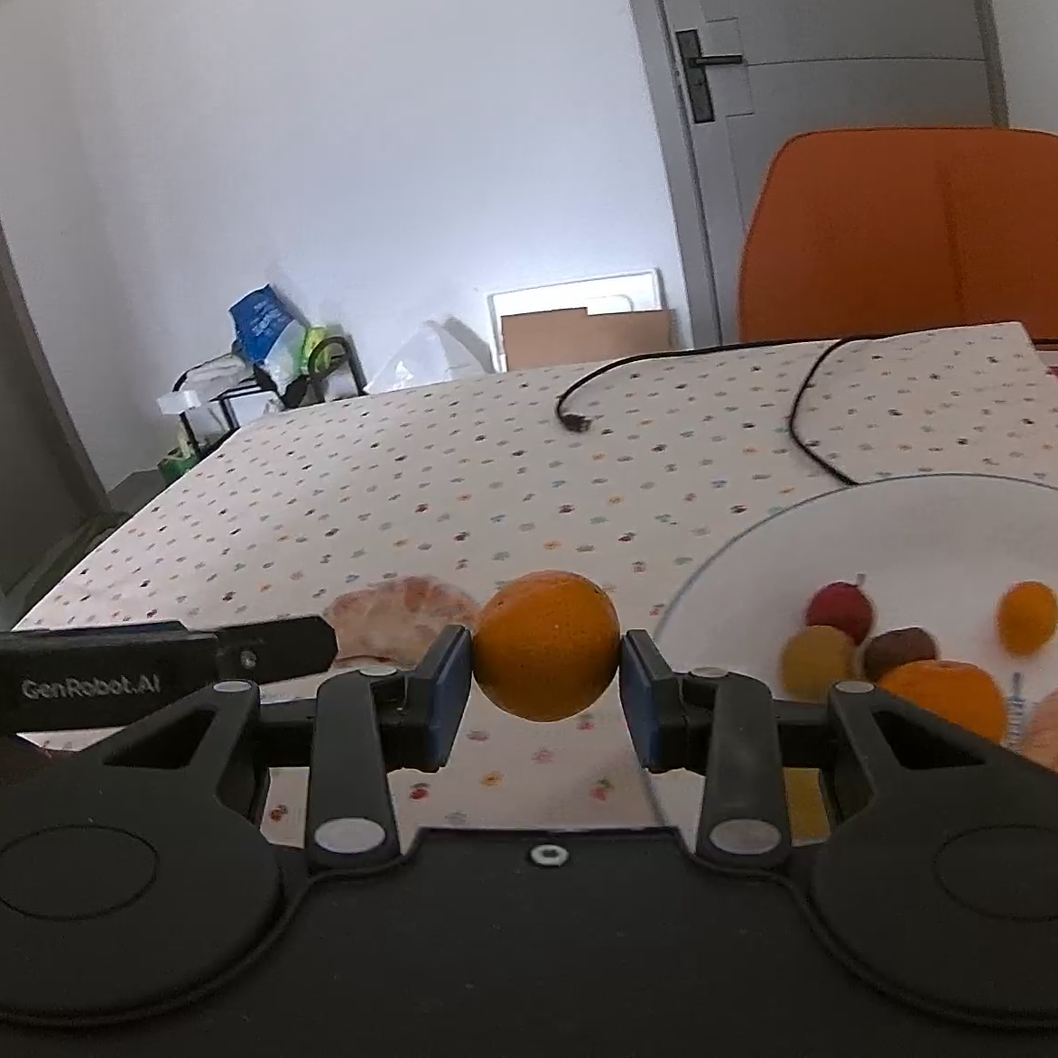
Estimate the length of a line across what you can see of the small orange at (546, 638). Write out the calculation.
Real size ≈ 3.1 cm
Endpoints: (546, 570), (546, 721)
Size in the image = 721 − 570 = 151 px
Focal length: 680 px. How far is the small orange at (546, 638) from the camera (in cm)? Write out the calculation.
Distance = focal length × real size / size in the image = 680 × 3.1 / 151 = 14.0 cm
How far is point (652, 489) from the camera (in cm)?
34.9
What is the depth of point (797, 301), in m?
0.585
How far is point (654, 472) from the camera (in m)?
0.364
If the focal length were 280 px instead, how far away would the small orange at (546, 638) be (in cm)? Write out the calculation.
Distance = focal length × real size / size in the image = 280 × 3.1 / 151 = 5.7 cm
